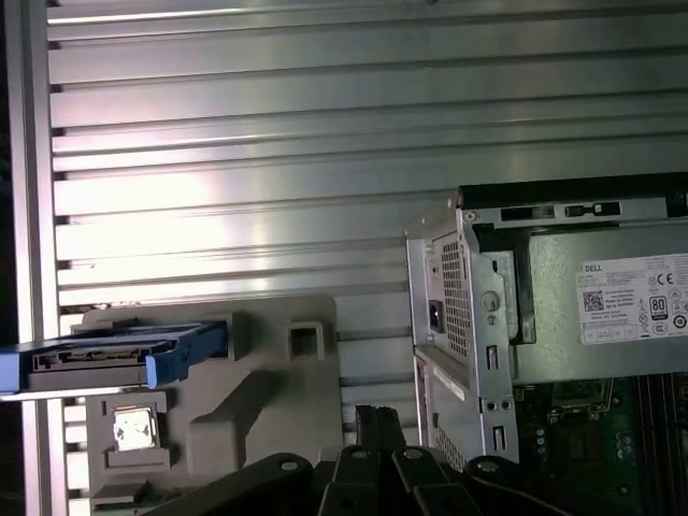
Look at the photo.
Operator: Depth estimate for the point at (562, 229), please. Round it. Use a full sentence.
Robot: Seen from the camera, the point at (562, 229) lies at a depth of 0.22 m.
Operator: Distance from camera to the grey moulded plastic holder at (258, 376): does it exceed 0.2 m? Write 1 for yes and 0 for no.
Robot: 1
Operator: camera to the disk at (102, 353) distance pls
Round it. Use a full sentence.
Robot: From the lens, the disk at (102, 353) is about 0.22 m away.
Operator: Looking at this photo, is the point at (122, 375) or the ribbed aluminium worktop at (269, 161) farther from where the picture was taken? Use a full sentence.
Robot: Of the point at (122, 375) and the ribbed aluminium worktop at (269, 161), the one sitting further away is the ribbed aluminium worktop at (269, 161).
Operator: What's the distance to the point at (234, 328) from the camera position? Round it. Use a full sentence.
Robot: The distance between the lens and the point at (234, 328) is 0.34 m.
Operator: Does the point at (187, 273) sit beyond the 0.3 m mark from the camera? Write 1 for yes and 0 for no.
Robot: 1
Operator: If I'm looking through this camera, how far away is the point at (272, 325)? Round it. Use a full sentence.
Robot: The z-distance from the camera to the point at (272, 325) is 0.37 m.
